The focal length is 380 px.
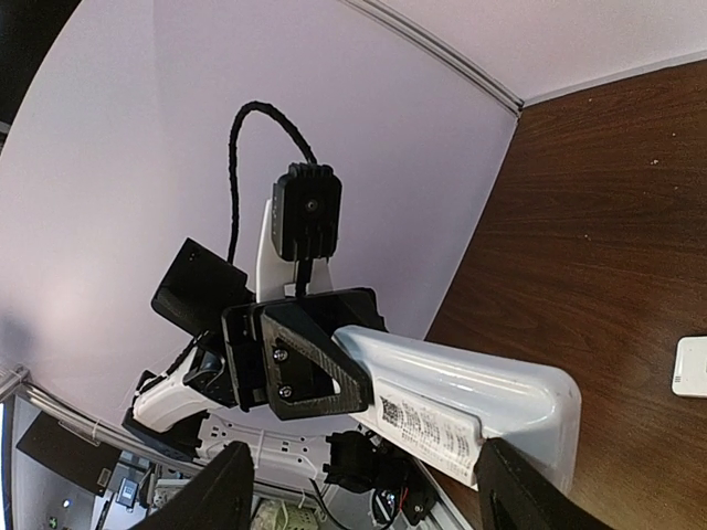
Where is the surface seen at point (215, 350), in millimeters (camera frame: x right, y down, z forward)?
(-122, 75, 300)

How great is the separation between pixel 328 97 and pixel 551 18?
425mm

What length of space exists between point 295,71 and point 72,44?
458mm

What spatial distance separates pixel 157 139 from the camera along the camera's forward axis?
57.2 cm

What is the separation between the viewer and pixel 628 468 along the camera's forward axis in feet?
0.85

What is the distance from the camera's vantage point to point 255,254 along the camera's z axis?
2.124 ft

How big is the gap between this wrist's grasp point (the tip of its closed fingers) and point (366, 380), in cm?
5.6

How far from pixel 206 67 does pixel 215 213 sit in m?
0.27

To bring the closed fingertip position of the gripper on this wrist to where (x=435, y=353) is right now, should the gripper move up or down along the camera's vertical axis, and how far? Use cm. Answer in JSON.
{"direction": "up", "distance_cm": 2.3}

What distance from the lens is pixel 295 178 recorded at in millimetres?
194

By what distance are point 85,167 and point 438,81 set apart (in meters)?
0.71

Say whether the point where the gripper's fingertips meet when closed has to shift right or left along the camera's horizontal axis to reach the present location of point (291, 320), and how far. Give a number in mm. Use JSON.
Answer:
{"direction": "left", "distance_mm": 36}

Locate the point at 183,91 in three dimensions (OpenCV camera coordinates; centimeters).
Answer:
(-31.3, -30.7, 57.3)

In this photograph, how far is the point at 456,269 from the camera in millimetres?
714

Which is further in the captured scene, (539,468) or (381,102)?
(381,102)

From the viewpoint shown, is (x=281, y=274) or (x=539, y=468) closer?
(x=539, y=468)

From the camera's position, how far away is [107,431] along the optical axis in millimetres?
590

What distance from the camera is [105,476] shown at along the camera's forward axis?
595 mm

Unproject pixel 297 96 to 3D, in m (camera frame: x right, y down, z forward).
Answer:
(-0.111, -0.304, 0.635)

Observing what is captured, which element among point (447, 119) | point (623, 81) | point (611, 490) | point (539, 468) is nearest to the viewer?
point (539, 468)

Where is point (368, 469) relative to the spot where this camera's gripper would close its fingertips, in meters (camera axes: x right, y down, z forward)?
(0.013, 0.250, 0.401)

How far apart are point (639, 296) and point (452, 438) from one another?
1.193 feet

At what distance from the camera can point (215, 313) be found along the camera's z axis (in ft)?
0.87

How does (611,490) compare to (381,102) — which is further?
(381,102)

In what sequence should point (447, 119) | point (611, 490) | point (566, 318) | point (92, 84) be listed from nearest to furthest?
1. point (611, 490)
2. point (566, 318)
3. point (92, 84)
4. point (447, 119)

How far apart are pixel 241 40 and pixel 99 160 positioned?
13.37 inches

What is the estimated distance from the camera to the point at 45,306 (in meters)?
0.54
